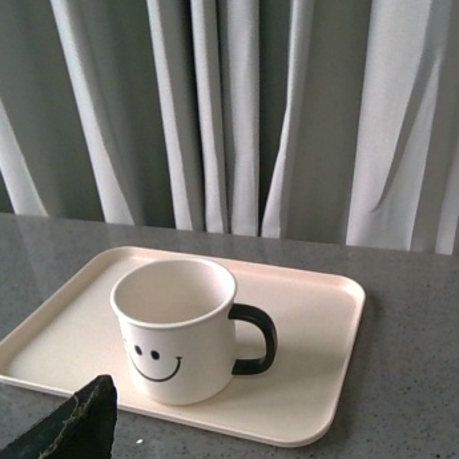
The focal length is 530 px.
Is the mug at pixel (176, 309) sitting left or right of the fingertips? left
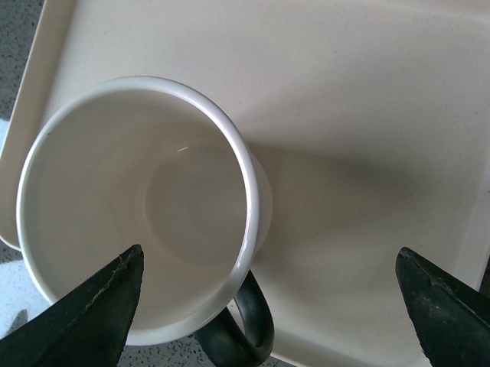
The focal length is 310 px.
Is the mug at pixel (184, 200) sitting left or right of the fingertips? left
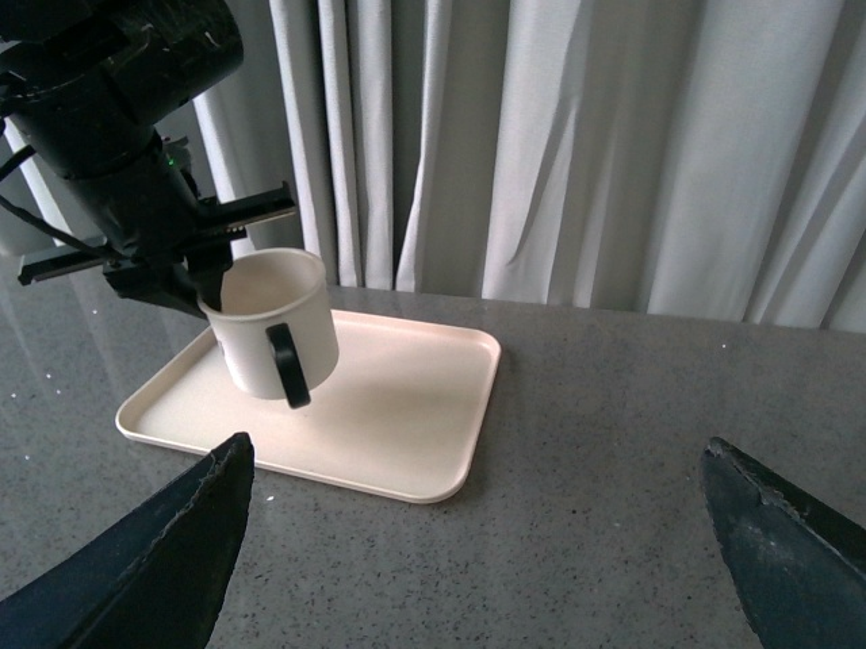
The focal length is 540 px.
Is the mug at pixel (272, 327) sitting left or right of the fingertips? left
